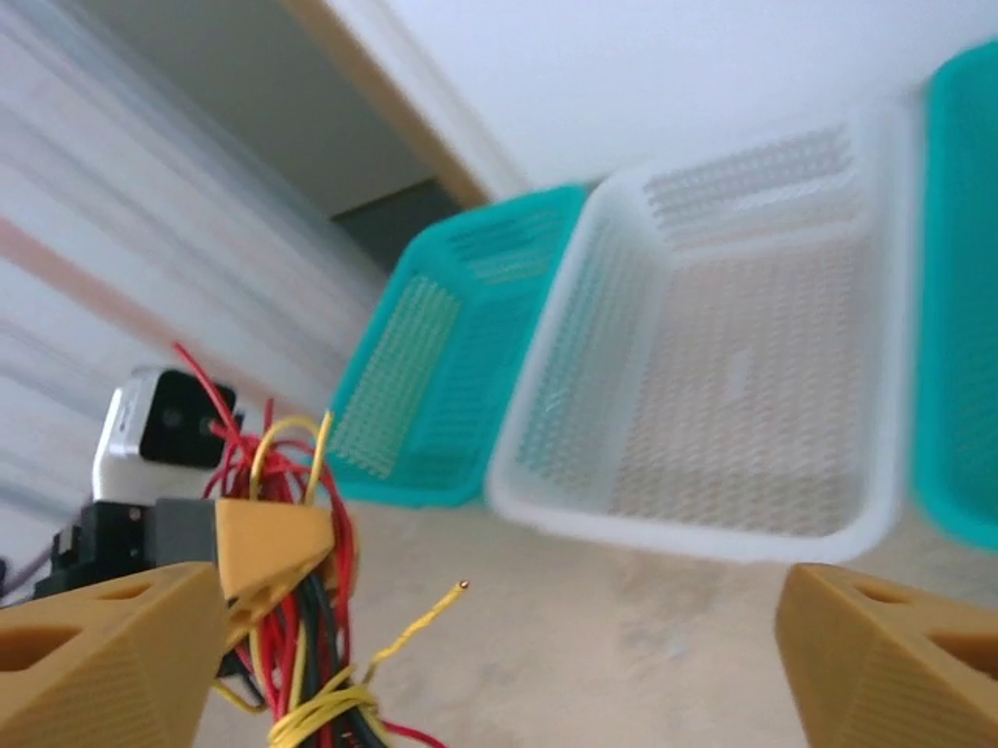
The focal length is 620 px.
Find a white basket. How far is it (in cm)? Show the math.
Position in the image: (708, 405)
Edge pixels: (541, 320), (909, 337)
Apparent size = sqrt((909 - 541)**2 + (337 - 320)**2) = 368 px
Physical size ~ 26.6 cm
Depth = focal length * physical size / apparent size = 620 * 26.6 / 368 = 44.8 cm
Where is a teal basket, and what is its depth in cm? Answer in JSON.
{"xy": [421, 401], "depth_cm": 72.6}
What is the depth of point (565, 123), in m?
0.697
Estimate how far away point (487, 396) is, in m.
0.669
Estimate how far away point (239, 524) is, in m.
0.208
